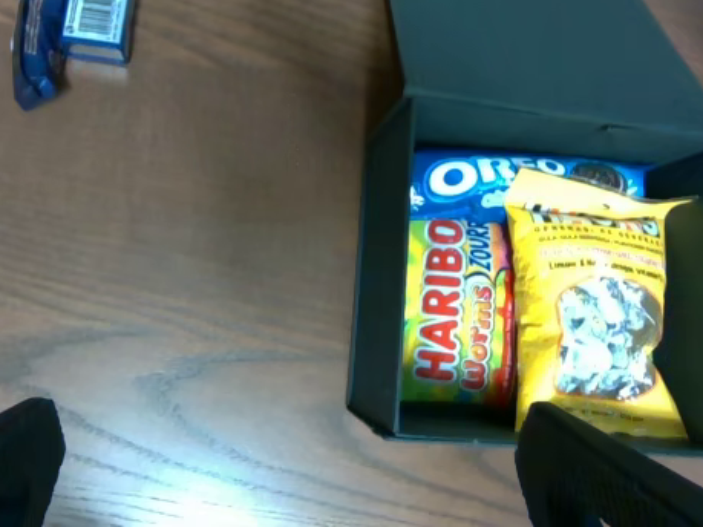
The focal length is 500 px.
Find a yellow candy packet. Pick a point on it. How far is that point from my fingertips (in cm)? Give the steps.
Where the fingertips would meet: at (280, 428), depth: about 9.5 cm
Yellow candy packet: at (585, 230), depth: about 29.8 cm
Ahead = object depth - fingertip depth = 29.8 - 9.5 = 20.3 cm
Right of the fingertips: about 18.2 cm
Down from the fingertips: about -4.7 cm
Total distance = sqrt(ahead^2 + right^2 + down^2) = sqrt(20.3^2 + 18.2^2 + (-4.7)^2) = 27.7 cm
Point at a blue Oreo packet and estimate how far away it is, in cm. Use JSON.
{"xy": [460, 176], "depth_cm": 30.2}
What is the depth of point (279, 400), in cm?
31.7
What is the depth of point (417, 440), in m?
0.242
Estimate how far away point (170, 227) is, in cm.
32.2
